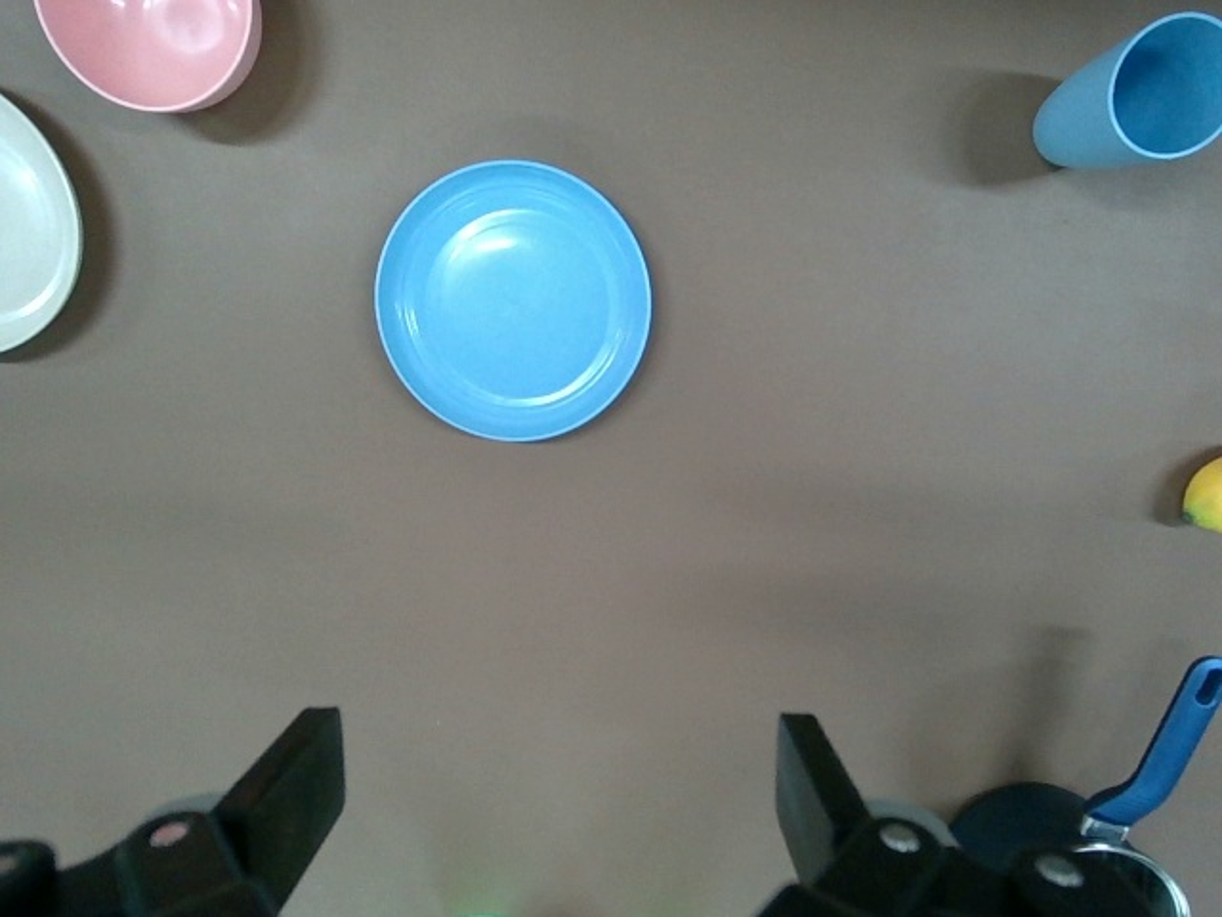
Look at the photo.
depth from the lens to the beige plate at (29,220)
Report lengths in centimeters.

About 53.5 cm.

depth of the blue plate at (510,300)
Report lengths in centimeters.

About 55.0 cm.

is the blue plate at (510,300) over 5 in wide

yep

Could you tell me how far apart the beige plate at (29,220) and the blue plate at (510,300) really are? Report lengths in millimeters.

The distance is about 355 mm.

